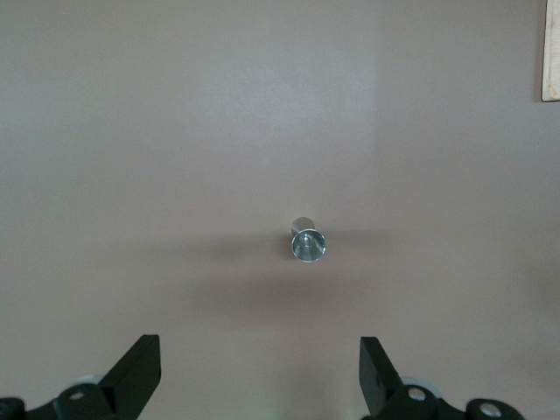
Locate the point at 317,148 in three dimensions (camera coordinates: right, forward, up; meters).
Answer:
(0.057, 0.569, 0.109)

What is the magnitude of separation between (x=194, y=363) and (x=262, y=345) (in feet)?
0.43

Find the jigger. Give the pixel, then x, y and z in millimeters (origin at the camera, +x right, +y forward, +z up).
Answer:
[307,241], at (35, 482, -39)

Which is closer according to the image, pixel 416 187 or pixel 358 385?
pixel 416 187

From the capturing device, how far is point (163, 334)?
0.62 meters

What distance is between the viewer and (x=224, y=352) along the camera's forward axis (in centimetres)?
62.8

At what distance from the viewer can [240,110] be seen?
0.55 metres

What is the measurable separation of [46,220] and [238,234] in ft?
1.07

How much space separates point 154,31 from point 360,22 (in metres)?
0.33

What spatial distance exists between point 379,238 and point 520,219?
0.848 ft

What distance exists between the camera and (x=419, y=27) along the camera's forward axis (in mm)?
542

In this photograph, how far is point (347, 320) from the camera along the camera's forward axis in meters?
0.63

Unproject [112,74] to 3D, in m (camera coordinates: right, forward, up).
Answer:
(-0.273, 0.537, 0.222)

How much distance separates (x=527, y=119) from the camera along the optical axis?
57.4 cm

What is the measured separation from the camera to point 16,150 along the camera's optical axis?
0.55 meters

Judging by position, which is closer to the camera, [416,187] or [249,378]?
[416,187]

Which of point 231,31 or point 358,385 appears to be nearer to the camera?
point 231,31

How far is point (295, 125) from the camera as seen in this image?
562 mm
